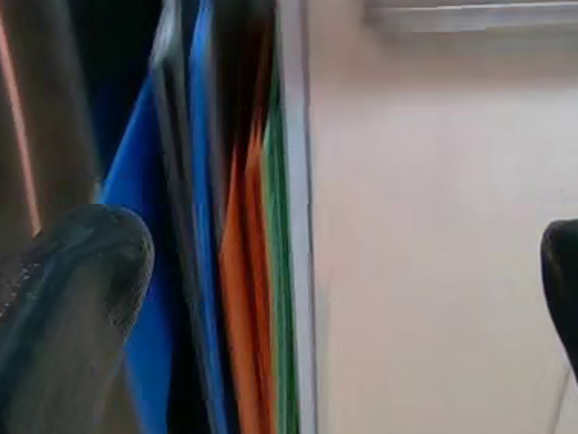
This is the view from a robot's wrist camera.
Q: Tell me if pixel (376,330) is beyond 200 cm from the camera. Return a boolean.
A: False
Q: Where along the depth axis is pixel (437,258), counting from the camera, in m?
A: The depth is 0.653 m.
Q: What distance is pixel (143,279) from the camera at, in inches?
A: I'd say 4.0 in.
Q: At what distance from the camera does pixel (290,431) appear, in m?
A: 0.813 m, roughly.
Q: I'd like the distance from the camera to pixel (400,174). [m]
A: Its depth is about 0.597 m.
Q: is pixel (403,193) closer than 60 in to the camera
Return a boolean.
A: True
